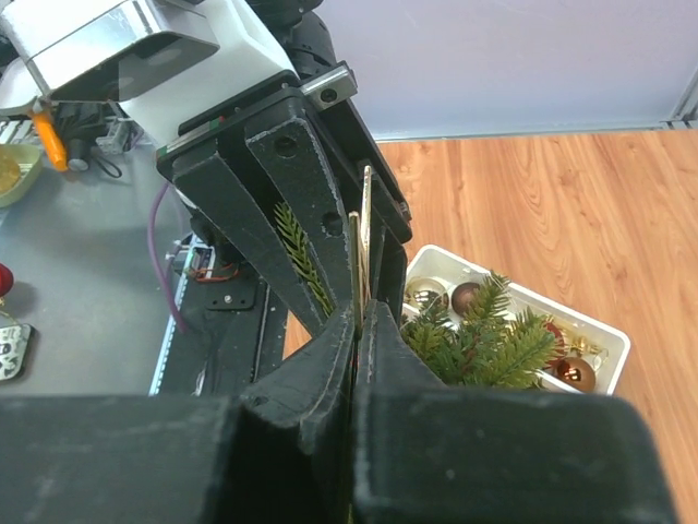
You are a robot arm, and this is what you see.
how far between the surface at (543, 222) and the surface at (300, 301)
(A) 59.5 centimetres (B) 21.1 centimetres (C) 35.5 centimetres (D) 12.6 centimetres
A
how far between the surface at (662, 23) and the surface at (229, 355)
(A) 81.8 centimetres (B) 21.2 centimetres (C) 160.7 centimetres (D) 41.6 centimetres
A
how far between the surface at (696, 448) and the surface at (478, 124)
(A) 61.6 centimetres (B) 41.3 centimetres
A
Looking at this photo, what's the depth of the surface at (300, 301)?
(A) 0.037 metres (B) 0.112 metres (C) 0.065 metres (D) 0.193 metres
D
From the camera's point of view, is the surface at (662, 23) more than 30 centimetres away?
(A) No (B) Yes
B
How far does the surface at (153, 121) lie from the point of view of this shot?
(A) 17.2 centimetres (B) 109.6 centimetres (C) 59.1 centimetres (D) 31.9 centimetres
A
